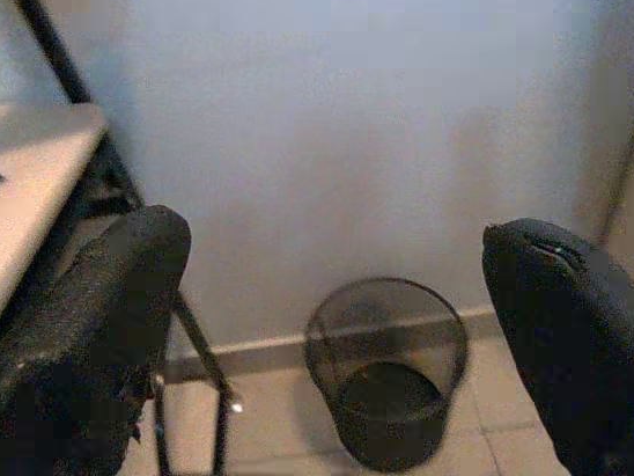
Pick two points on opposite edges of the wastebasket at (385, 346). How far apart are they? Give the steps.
True size: about 32.5 cm
Edge pixels: (356, 282), (433, 451)
Size in pixels = sqrt((433 - 356)^2 + (451 - 282)^2) = 186 px
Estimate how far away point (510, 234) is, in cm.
9.0
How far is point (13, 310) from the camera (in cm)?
40.2
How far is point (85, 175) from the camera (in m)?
0.539
